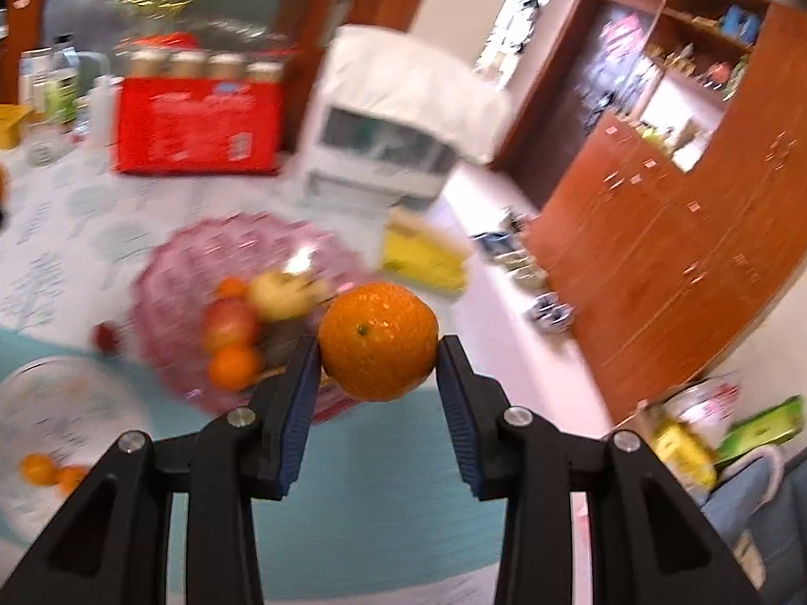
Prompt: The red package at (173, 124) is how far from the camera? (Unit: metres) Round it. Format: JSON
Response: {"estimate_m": 0.50}

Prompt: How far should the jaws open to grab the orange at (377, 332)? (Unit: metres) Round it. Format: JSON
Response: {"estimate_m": 0.04}

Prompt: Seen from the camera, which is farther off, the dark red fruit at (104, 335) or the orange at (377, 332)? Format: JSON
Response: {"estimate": "dark red fruit"}

